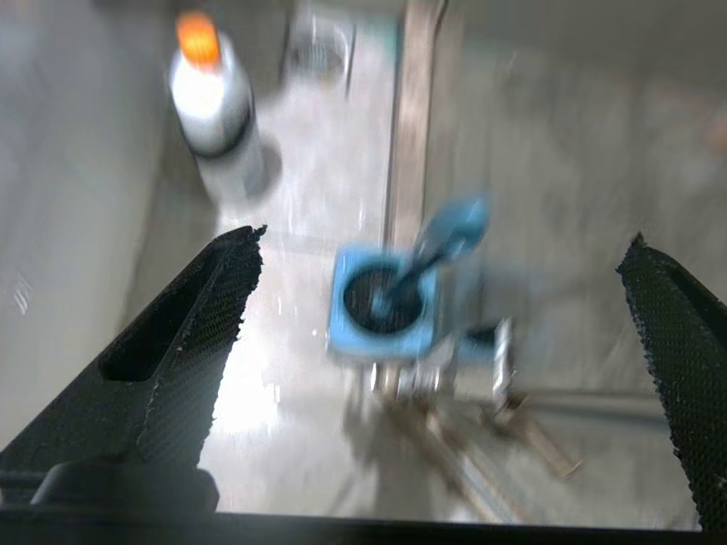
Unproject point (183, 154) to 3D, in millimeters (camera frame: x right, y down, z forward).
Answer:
(-234, -155, 653)

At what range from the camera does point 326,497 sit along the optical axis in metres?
0.60

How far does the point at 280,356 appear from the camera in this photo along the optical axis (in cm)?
63.2

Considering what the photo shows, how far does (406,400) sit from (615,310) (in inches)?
12.91

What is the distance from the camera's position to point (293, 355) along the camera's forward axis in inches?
24.99

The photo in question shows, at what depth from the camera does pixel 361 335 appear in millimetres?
476

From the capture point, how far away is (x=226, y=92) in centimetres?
45.0

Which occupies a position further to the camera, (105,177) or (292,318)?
(292,318)

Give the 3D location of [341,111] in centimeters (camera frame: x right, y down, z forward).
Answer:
(-3.2, -23.4, 71.3)

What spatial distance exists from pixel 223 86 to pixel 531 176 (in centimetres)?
46.0

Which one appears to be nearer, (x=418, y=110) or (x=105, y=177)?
(x=105, y=177)

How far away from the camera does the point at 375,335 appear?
18.85 inches

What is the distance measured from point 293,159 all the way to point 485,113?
29.7 cm

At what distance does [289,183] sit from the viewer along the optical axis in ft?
2.22

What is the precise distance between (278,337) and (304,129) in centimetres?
29.2

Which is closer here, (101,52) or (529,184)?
(101,52)

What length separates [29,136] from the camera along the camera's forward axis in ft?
1.08
